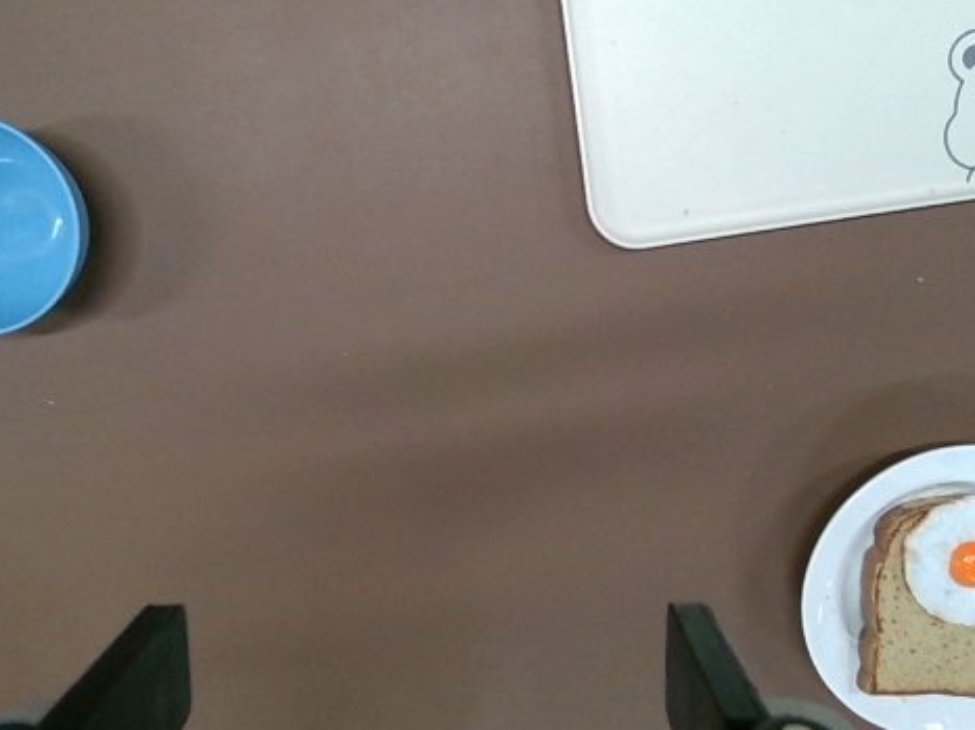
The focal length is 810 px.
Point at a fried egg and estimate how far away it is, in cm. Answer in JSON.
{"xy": [961, 555], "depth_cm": 56.0}
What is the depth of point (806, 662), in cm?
60.8
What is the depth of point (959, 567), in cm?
56.0
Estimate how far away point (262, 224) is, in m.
0.546
